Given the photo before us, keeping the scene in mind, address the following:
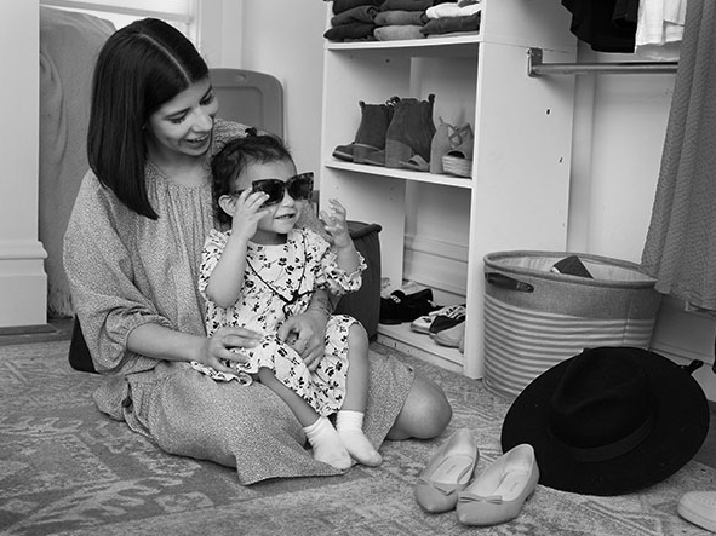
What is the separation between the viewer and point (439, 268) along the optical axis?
133 inches

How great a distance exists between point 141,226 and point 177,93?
285 mm

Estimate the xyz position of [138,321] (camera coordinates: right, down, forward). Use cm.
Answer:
(-42, 10, 201)

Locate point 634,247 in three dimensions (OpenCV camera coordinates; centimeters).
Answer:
(71, -5, 268)

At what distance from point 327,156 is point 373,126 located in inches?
7.1

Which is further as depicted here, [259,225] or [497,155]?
[497,155]

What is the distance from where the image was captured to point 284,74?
393 centimetres

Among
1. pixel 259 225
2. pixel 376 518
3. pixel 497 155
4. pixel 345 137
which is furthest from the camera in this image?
pixel 345 137

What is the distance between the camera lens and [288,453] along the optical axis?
1.84m

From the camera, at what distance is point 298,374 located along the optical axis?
1934 mm

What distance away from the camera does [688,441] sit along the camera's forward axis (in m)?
1.82

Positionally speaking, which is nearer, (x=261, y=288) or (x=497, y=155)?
(x=261, y=288)

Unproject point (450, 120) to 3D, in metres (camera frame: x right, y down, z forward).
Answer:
(0.29, -0.46, 3.28)

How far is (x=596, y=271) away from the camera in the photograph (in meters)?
2.62

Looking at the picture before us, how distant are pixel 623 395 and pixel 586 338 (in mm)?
563

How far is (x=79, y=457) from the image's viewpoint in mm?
1924

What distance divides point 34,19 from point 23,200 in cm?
51

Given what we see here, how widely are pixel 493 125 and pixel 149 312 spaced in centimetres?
100

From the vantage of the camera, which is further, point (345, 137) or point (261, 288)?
point (345, 137)

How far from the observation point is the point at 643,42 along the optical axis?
6.81 ft

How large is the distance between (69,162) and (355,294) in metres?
1.04

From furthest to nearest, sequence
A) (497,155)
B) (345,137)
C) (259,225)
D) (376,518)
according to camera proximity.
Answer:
(345,137)
(497,155)
(259,225)
(376,518)

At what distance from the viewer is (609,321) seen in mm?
2333
